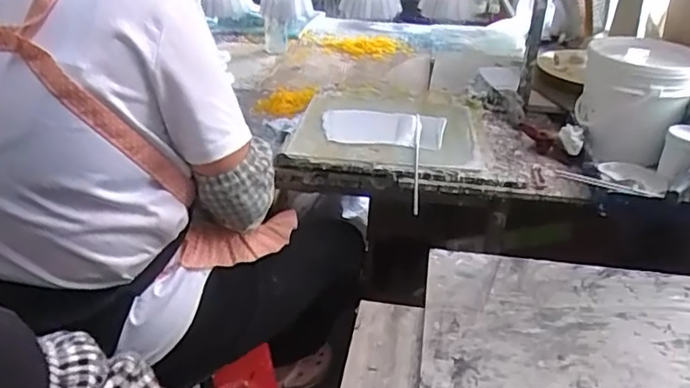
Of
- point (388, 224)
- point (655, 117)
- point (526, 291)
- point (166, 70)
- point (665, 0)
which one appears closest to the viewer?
point (166, 70)

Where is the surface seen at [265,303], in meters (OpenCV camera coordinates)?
(-0.120, 0.164, 0.867)

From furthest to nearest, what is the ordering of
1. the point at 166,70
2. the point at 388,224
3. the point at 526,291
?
the point at 388,224 > the point at 526,291 > the point at 166,70

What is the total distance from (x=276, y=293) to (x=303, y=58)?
76.2 centimetres

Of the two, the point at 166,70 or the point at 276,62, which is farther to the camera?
the point at 276,62

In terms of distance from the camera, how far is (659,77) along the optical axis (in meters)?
0.87

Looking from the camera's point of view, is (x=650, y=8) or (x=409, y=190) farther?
(x=650, y=8)

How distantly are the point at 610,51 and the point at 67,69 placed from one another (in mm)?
880

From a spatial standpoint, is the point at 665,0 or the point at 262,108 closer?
the point at 262,108

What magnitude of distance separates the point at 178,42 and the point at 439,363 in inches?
16.85

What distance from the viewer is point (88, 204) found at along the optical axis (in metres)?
0.62

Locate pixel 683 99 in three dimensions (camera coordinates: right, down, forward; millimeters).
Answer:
(538, -151, 895)

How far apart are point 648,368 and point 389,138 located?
1.869 ft

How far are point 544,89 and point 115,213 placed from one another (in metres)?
0.92

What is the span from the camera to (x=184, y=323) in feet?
2.30

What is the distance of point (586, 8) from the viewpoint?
1466 millimetres

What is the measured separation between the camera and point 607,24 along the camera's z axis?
1315mm

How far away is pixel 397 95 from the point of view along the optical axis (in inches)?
48.29

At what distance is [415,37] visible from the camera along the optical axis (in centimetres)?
165.1

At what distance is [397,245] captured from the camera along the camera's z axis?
1.21 metres

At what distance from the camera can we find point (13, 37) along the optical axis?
22.07 inches

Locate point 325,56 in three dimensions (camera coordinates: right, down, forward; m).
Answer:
(-0.049, -0.349, 1.472)

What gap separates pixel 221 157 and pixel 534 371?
41.4 cm
